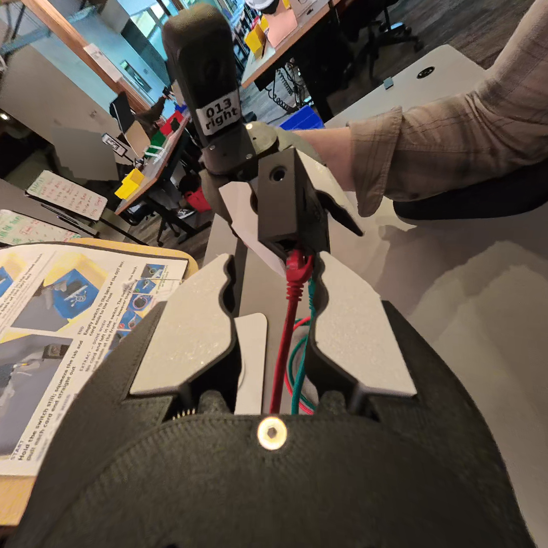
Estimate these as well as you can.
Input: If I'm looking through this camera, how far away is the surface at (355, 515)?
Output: The depth is 3.9 cm.
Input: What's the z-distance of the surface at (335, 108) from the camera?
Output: It's 224.0 cm away.
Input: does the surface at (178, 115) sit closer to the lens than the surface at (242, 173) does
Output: No
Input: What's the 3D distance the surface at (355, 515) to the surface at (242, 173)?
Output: I get 21.4 cm.
